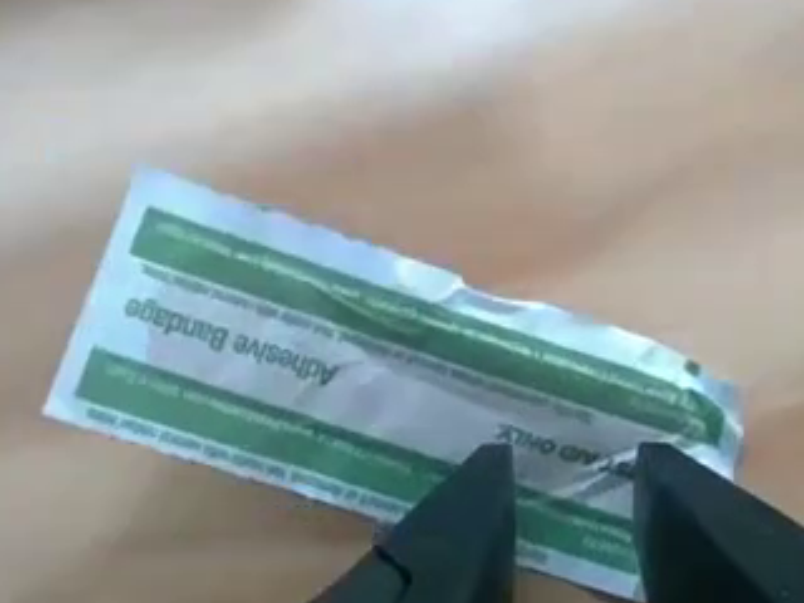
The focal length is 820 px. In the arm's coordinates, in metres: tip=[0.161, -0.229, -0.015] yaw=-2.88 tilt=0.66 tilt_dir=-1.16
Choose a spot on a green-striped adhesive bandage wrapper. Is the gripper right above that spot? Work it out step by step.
Green-striped adhesive bandage wrapper: pixel (368, 373)
Where the gripper would land: (587, 483)
Error right in the image: about -0.033 m
Error up in the image: about 0.017 m
Image right, in the arm's axes = (cos(yaw), sin(yaw)) = (cos(-2.88), sin(-2.88)) = (-0.966, -0.259)
Image up, in the arm's axes = (-sin(yaw), cos(yaw)) = (0.259, -0.966)
Move = error right * image right + error up * image up = -0.033 * (-0.966, -0.259) + 0.017 * (0.259, -0.966) = (0.036, -0.008) m
Target = tip + move = (0.161, -0.229) + (0.036, -0.008) = (0.197, -0.237) m
Distance to move = sqrt(0.036^2 + (-0.008)^2) = 0.037 m
Lined up (within 0.02 m)? 0.037 >= 0.02, so no
